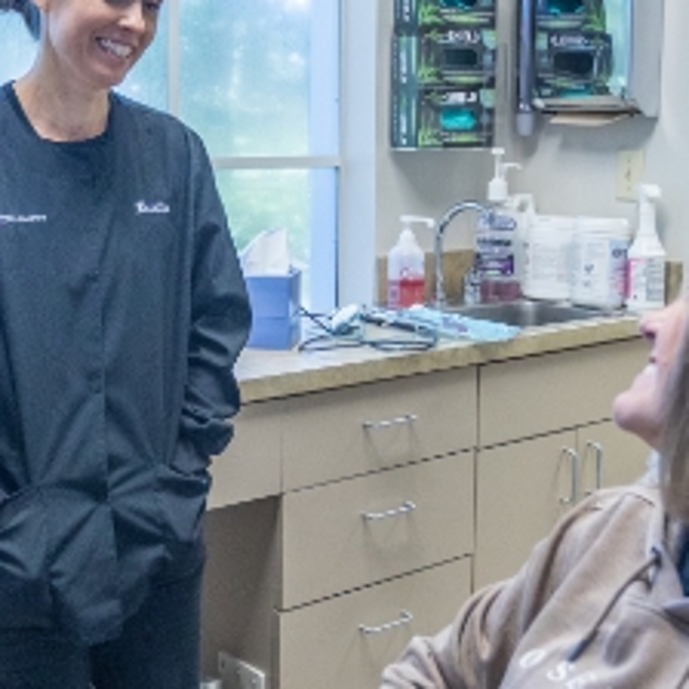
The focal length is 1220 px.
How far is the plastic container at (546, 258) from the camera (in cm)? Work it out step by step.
Edge pixels: (554, 215), (548, 300)
True size ≈ 19.7 cm
Size in the image = √((554 − 548)² + (300 − 215)²) = 85 px
Distance = focal length × true size / size in the image = 1220 × 19.7 / 85 = 282.8 cm
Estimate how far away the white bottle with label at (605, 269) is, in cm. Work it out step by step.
Edge pixels: (603, 217), (599, 308)
True size ≈ 20.4 cm
Size in the image = √((603 − 599)² + (308 − 217)²) = 91 px
Distance = focal length × true size / size in the image = 1220 × 20.4 / 91 = 273.5 cm
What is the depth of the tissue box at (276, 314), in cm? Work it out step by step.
Edge pixels: (273, 274), (273, 350)
True size ≈ 13.6 cm
Size in the image = 350 − 274 = 76 px
Distance = focal length × true size / size in the image = 1220 × 13.6 / 76 = 218.3 cm
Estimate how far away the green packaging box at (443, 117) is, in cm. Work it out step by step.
Edge pixels: (391, 116), (495, 116)
True size ≈ 23.5 cm
Size in the image = 495 − 391 = 104 px
Distance = focal length × true size / size in the image = 1220 × 23.5 / 104 = 275.7 cm
